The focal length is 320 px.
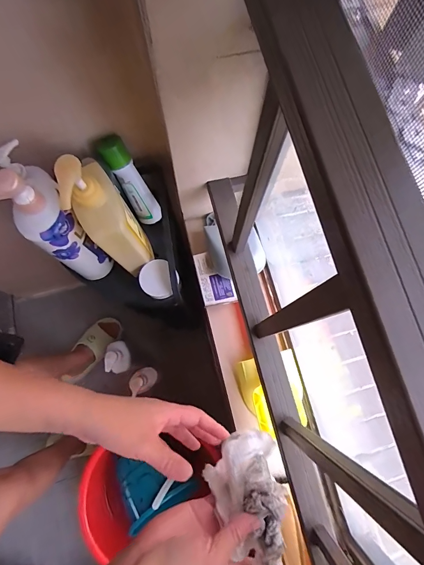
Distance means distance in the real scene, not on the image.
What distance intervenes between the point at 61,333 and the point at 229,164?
1.050m

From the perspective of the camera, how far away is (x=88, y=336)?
1.129 m

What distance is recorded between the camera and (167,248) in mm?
553

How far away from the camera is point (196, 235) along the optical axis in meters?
0.642

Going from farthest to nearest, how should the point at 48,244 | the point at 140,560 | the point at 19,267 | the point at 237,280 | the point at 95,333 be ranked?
the point at 95,333 > the point at 19,267 > the point at 237,280 > the point at 48,244 > the point at 140,560

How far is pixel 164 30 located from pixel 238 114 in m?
0.148

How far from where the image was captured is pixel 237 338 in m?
0.624

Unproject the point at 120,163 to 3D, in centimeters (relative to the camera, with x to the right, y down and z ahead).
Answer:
(-14.9, -19.5, 52.7)

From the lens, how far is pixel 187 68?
33.7cm

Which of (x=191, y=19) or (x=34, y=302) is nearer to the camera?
(x=191, y=19)

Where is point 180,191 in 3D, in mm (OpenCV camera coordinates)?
(-51, -151, 533)

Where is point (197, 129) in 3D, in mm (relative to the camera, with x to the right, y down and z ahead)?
(-18, -198, 419)

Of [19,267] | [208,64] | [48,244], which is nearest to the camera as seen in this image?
[208,64]

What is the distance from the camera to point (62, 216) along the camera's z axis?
1.426 feet

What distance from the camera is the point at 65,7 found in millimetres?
278

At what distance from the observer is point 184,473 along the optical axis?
0.308 m

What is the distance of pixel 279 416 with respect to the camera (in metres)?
0.436

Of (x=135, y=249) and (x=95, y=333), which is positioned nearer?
(x=135, y=249)

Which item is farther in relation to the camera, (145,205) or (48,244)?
(145,205)

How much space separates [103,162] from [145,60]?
0.523ft

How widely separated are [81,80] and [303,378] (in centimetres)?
55.2

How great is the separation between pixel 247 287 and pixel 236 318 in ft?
0.507

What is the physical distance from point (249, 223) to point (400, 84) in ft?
0.637
